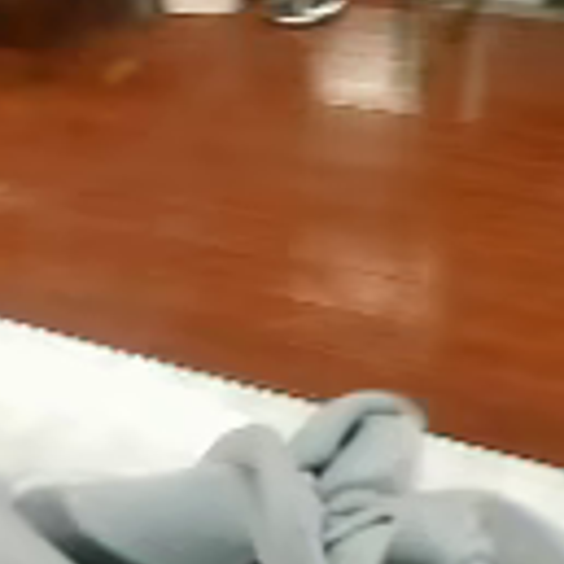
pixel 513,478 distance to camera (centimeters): 82.7
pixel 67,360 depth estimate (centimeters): 98.3
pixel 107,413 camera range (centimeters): 92.7
